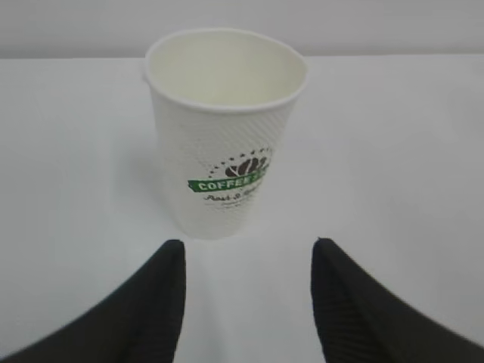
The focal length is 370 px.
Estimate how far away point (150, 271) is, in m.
0.09
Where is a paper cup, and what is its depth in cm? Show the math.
Pixel: (225, 86)
Edges: (168, 201), (242, 30)
Apparent span = sqrt((242 - 168)^2 + (201 - 30)^2) = 186 px
Actual span ≈ 11.6 cm
Depth = focal length * actual span / apparent span = 370 * 11.6 / 186 = 23.1 cm
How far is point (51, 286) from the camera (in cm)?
21.2
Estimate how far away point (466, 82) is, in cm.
48.2
